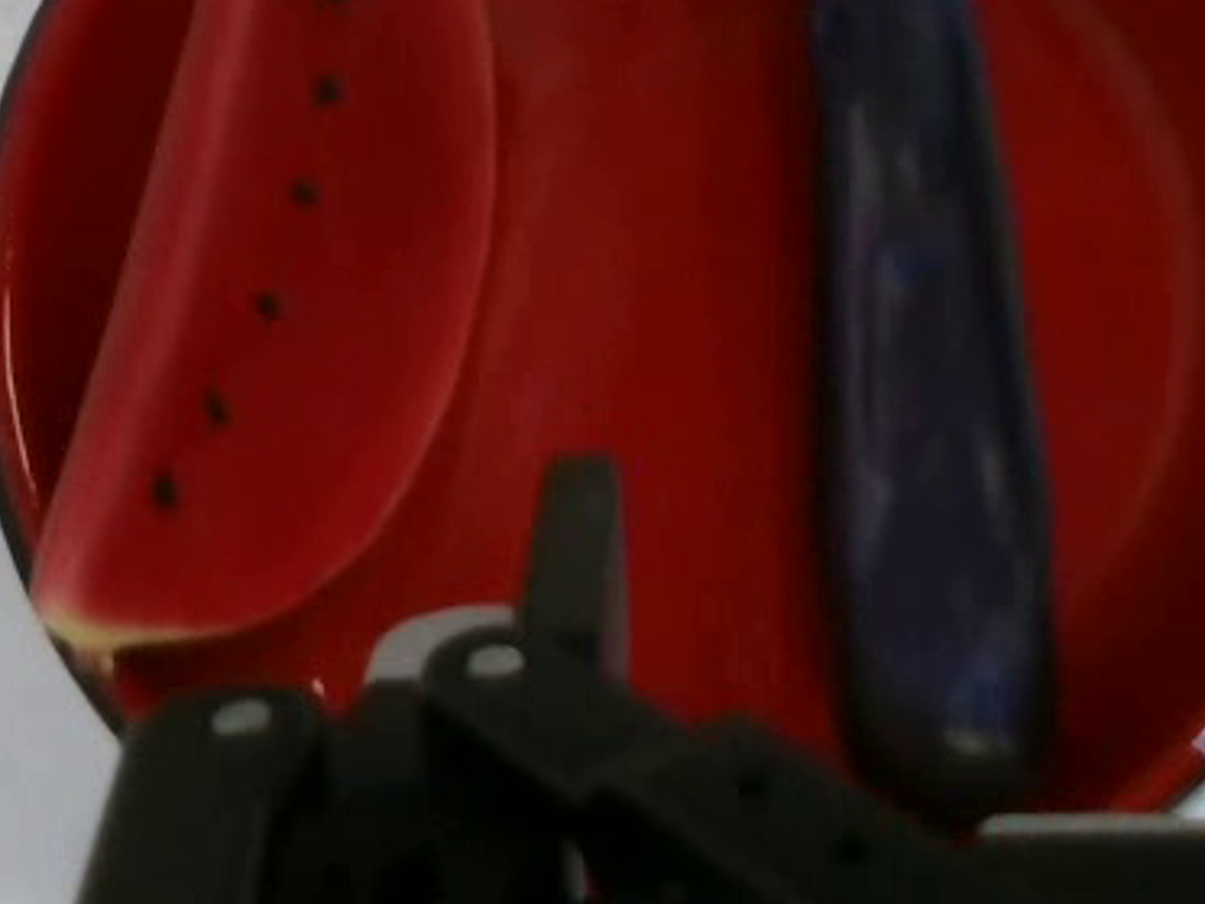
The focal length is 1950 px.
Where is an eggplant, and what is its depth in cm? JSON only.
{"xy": [915, 267], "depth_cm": 32.6}
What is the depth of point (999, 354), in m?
0.322
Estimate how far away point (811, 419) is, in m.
0.354
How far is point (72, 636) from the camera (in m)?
0.278
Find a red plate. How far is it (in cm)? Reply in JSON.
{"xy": [1177, 69], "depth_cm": 35.9}
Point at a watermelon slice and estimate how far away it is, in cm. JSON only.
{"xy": [280, 234], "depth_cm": 30.7}
